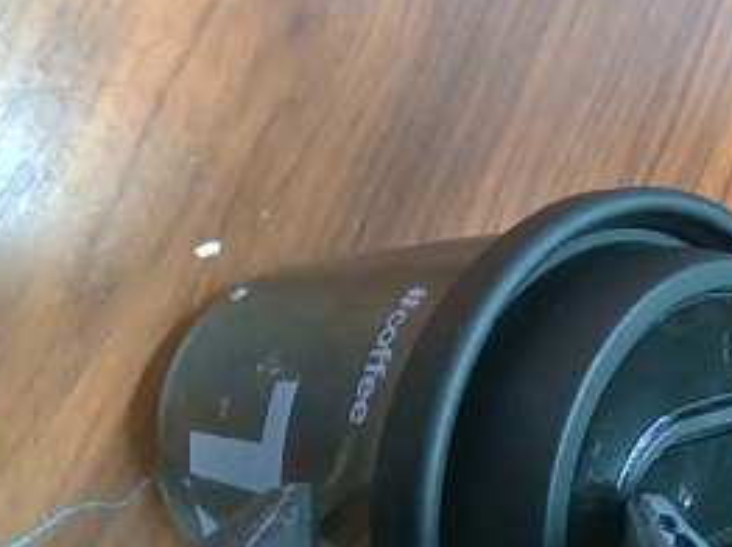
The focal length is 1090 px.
How far does the camera sit from pixel x=532, y=311?
=> Estimated at 14.0cm.
Which sits in front relative to the camera, pixel x=132, y=526 or pixel x=694, y=90?
=> Going with pixel x=132, y=526.
Which is farther away in this picture, pixel x=289, y=277 or pixel x=711, y=364?
=> Farther: pixel x=289, y=277
Could you tell me how far apart pixel x=694, y=90 and pixel x=319, y=73 really are?
=> It's about 14.8cm.
Tell me how far into the scene pixel x=188, y=327 sits, measured from the camera.
=> Somewhere near 21.9cm.
distance from camera to pixel x=319, y=73?
=> Roughly 24.0cm.
Q: distance between pixel x=188, y=327 and pixel x=289, y=277?
=> 2.8cm or so.
